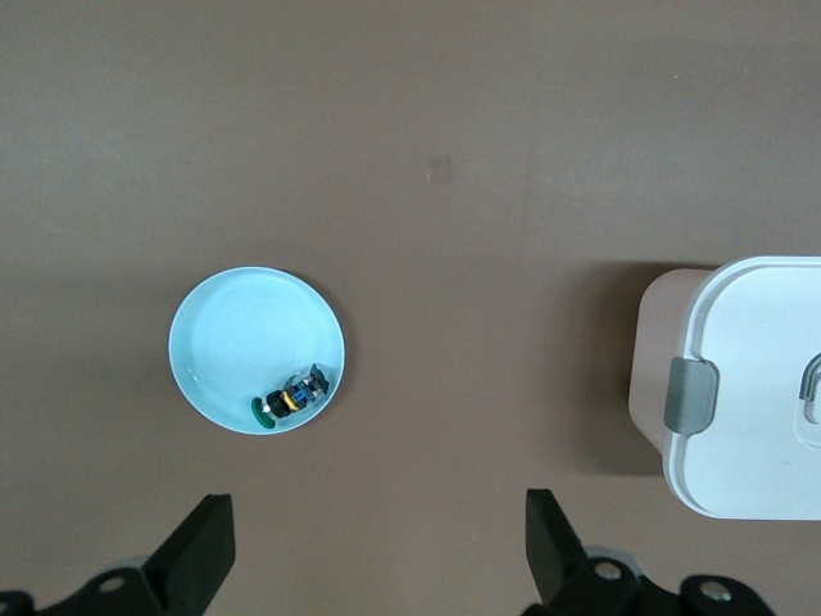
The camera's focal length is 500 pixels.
To look directly at the plate at (231, 334), should a person sharing the camera's viewpoint turn right or left?
Answer: Left
Scanning this image left to right, as in English, would you reach the plate at (231, 334) before or after the centre?
Answer: Before
